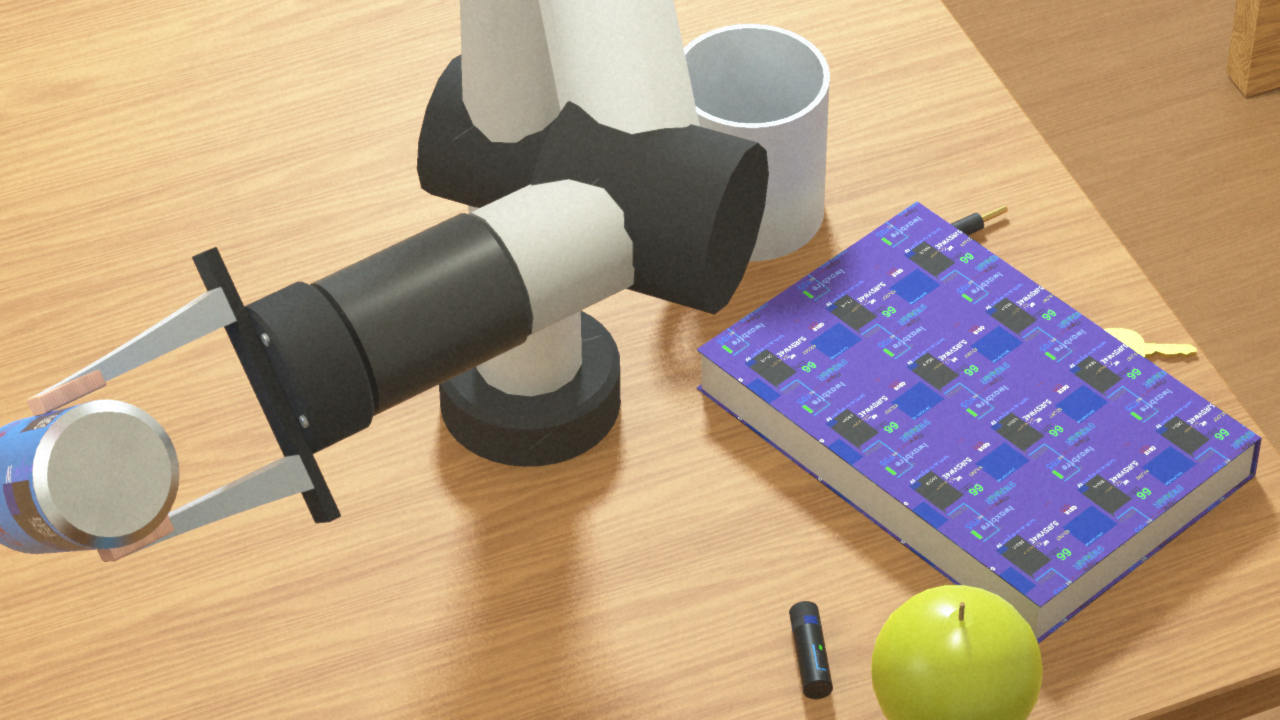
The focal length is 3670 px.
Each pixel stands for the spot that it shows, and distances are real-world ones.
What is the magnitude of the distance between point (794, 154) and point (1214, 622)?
33.2 centimetres

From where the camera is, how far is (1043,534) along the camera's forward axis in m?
1.766

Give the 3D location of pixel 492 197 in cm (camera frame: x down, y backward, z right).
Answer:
(-7.6, -172.2, -6.9)

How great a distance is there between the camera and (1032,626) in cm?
175.1

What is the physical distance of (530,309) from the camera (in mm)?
1414

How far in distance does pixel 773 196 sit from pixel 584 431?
6.91 inches

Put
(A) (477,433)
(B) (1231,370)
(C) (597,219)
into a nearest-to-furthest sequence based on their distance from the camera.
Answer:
(C) (597,219)
(A) (477,433)
(B) (1231,370)

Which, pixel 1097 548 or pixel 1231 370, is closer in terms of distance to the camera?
pixel 1097 548

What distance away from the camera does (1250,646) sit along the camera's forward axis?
1.754m

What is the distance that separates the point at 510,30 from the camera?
5.447 ft

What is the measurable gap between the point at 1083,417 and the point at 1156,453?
4.2 centimetres

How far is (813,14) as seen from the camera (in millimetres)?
2084

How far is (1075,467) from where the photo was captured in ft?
5.896

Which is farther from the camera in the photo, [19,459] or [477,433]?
[477,433]

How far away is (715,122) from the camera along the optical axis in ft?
6.163

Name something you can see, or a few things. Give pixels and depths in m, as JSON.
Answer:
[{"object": "battery", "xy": [810, 650], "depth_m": 1.735}]

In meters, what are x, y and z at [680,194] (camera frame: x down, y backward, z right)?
(-0.064, -1.417, 0.016)

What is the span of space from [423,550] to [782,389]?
198 millimetres
